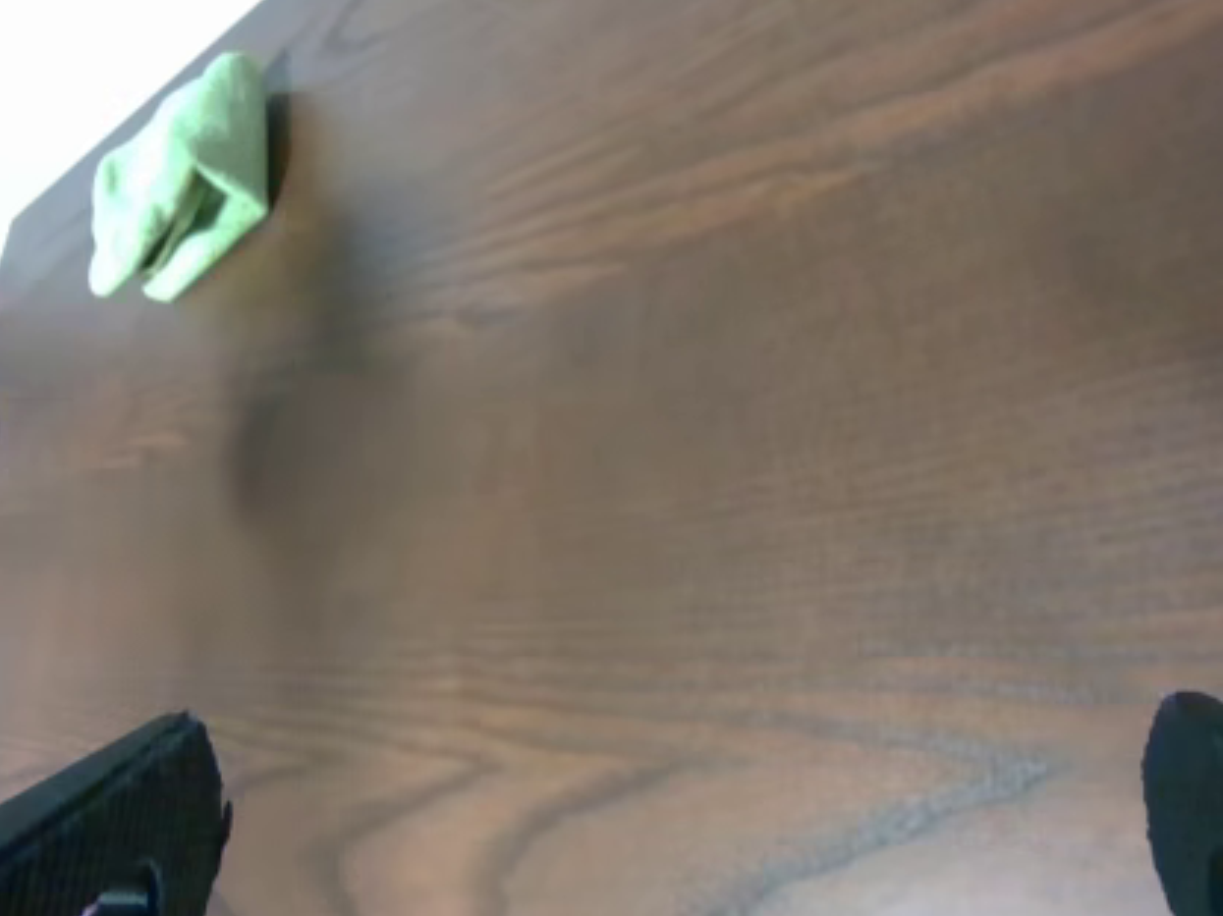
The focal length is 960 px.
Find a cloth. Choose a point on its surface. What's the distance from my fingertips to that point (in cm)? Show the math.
Where the fingertips would meet: at (658, 780), depth ~ 9.5 cm
Cloth: at (181, 184), depth ~ 55.2 cm
Ahead = object depth - fingertip depth = 55.2 - 9.5 = 45.7 cm
Right of the fingertips ~ -27.8 cm
Down from the fingertips ~ -17.7 cm
Total distance = sqrt(ahead**2 + right**2 + down**2) = sqrt(45.7**2 + (-27.8)**2 + (-17.7)**2) = 56.3 cm
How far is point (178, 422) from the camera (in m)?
0.57
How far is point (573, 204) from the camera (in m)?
0.39
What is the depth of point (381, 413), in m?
0.44
